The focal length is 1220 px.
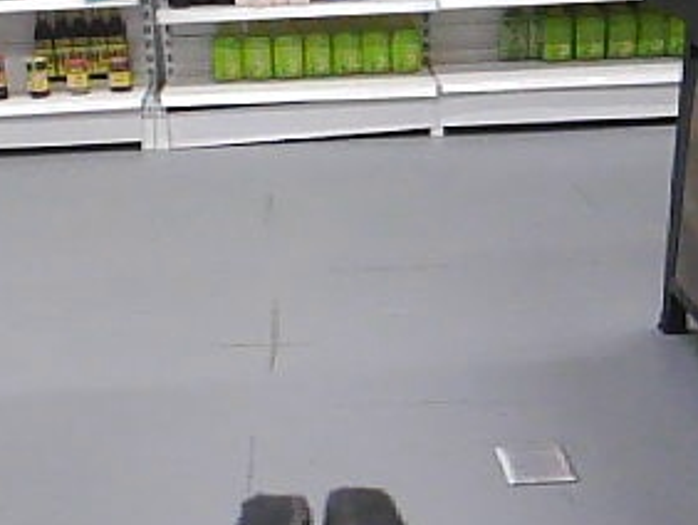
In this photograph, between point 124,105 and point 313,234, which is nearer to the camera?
point 313,234

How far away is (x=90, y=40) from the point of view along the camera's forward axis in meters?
3.95

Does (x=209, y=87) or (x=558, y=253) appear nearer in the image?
(x=558, y=253)

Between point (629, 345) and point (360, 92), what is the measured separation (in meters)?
1.71

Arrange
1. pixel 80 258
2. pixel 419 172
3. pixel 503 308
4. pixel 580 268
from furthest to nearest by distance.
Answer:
pixel 419 172, pixel 80 258, pixel 580 268, pixel 503 308

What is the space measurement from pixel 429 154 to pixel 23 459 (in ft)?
6.49

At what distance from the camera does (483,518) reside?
185.8 centimetres

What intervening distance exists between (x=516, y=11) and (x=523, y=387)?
2.13 m

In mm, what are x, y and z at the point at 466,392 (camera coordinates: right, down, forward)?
(215, 239, 2253)

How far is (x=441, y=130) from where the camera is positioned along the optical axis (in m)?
3.93

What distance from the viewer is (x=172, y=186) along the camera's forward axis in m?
3.52

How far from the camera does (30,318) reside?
264.5 centimetres

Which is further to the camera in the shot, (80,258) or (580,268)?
(80,258)

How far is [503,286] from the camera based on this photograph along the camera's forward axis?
2734mm

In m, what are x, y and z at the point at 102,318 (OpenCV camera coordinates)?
(-0.536, 0.121, 2.632)

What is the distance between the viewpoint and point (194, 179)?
141.47 inches

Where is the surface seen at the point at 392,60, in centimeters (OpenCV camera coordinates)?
(13.9, -66.5, 403.5)

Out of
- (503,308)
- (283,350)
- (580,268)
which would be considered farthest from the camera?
(580,268)

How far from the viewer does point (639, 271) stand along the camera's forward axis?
109.60 inches

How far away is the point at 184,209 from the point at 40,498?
1479mm

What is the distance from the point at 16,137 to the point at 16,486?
6.881 ft

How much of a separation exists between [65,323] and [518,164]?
60.73 inches

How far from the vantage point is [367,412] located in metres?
2.19
